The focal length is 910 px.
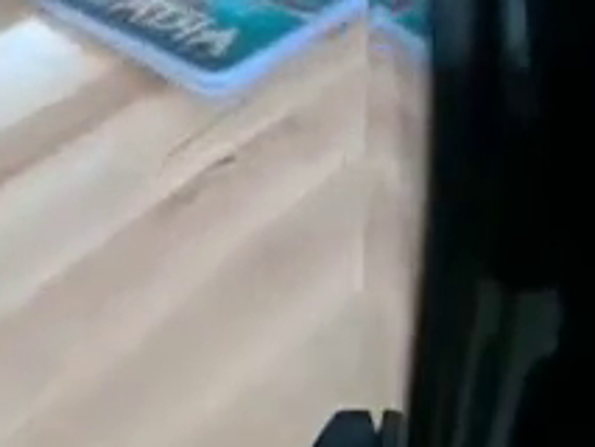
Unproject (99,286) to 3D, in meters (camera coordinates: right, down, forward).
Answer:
(-0.079, 0.026, 0.363)

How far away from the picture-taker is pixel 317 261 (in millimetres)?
380

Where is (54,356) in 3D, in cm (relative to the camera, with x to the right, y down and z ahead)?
(-9.0, 4.9, 33.6)

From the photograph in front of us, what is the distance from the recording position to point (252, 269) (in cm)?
37.5

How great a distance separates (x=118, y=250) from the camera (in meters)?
0.378

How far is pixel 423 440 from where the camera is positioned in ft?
0.189

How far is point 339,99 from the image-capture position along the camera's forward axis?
1.531 feet

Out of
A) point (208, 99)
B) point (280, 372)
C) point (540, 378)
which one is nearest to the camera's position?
point (540, 378)

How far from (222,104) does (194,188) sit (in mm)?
64

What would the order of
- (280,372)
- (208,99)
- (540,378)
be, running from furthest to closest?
(208,99), (280,372), (540,378)

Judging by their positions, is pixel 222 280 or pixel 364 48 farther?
pixel 364 48

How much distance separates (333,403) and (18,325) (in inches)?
4.87

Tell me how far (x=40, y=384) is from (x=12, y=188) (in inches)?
4.28

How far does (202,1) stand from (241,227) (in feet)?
0.580

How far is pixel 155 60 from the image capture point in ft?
1.547

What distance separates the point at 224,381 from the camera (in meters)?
0.333

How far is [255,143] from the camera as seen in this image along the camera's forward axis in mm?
435

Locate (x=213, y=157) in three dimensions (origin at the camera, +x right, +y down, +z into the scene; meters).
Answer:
(-0.038, -0.029, 0.425)

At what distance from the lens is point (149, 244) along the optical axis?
15.05 inches

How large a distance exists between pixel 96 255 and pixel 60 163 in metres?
0.062

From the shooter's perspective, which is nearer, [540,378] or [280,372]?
[540,378]

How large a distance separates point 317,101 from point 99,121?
0.107 metres
